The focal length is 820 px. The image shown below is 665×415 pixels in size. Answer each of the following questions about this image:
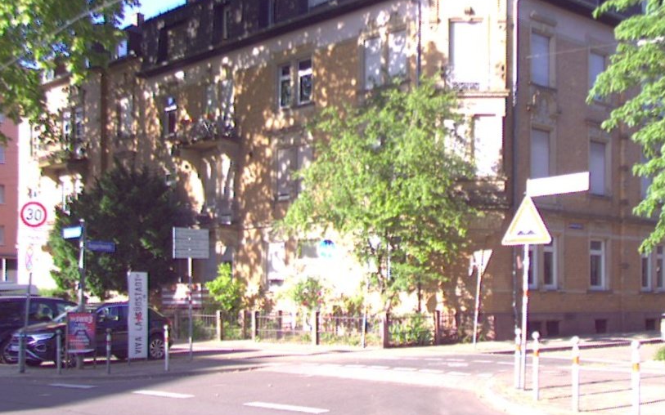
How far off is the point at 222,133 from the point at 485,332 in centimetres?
1530

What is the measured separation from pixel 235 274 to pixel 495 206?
12.6 metres

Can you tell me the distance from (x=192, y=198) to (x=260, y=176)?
451cm

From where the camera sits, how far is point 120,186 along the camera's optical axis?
1441 inches

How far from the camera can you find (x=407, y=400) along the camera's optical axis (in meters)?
12.4

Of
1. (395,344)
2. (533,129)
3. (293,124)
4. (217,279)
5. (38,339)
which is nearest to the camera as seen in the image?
(38,339)

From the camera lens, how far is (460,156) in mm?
26519

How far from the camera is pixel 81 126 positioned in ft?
142

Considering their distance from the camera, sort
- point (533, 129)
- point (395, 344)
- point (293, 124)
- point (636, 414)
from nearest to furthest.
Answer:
point (636, 414) < point (395, 344) < point (533, 129) < point (293, 124)

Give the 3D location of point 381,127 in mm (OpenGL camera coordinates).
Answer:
(1466, 2243, -24251)

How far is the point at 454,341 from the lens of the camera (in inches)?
1001

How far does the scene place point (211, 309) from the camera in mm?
32799

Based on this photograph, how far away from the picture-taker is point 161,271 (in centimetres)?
3408

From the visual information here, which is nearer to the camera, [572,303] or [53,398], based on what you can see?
[53,398]

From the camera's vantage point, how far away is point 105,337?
16996 millimetres

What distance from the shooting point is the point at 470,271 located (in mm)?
23718

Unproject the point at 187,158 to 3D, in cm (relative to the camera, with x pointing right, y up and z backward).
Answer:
(-622, 203, -3584)

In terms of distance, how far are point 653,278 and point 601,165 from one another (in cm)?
521

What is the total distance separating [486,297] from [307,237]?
20.4 feet

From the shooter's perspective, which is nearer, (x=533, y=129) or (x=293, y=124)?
(x=533, y=129)

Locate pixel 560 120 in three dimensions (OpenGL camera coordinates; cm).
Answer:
(824, 303, -2942)

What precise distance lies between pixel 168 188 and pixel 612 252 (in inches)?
782

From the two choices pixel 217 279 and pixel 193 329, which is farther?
pixel 217 279
